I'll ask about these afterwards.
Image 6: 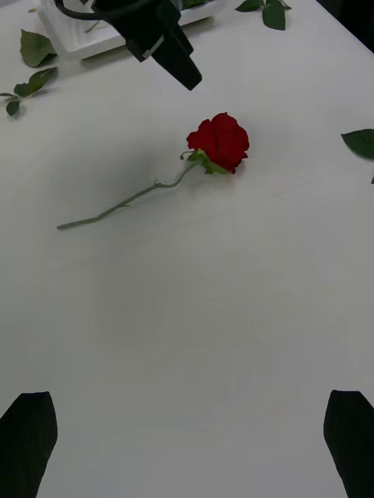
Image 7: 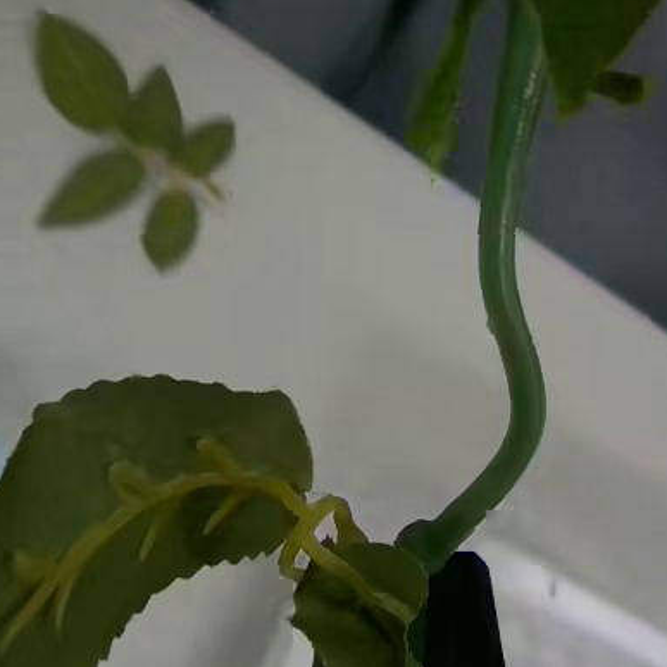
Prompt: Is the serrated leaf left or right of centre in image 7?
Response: left

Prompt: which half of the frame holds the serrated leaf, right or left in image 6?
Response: right

